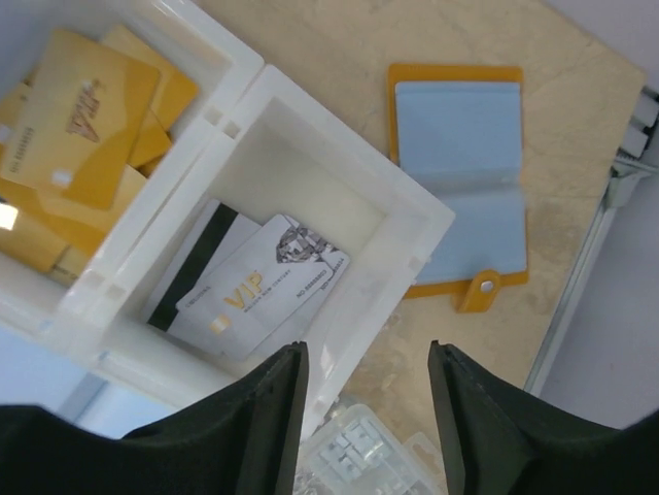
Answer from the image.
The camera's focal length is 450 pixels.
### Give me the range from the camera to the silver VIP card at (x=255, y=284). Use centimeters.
28.9 cm

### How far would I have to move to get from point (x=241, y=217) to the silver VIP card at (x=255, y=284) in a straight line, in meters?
0.043 m

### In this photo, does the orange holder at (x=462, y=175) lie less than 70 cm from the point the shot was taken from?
yes

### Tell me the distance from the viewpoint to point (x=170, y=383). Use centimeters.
24.7 cm

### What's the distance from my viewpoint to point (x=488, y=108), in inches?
12.0 in

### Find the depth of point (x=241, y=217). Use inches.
11.2 in

